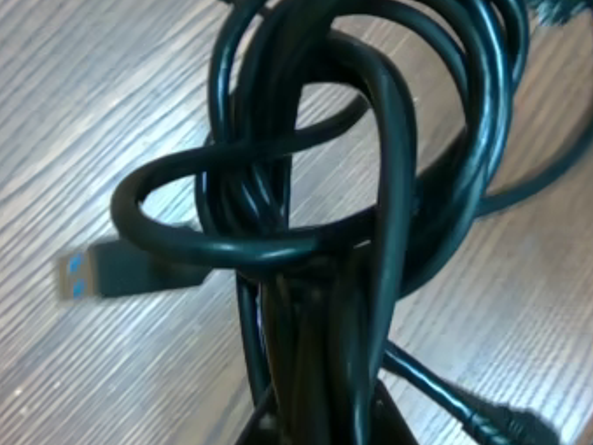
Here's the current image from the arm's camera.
Prompt: Work out how far the spot at pixel [7, 437] is from the spot at pixel [355, 195]. Report lengths in inches.
Response: 9.2

Prompt: Along the viewing direction, how far away is the spot at pixel [275, 212]? Report lengths in inches.
Response: 4.5

Prompt: Give me the direct distance from the spot at pixel [413, 410] to the spot at pixel [62, 30]. Report lengths in inches.
Response: 12.2

Prompt: Looking at this photo, what's the depth of the spot at pixel [413, 410]? Report lengths in inches.
Response: 13.4

Prompt: Tell me the distance from the viewpoint to the spot at pixel [37, 437]. Report lengths in inches.
Response: 12.6

Prompt: Distance, the spot at pixel [146, 377] to the spot at pixel [37, 437]? Report lengths in inches.
Response: 2.5

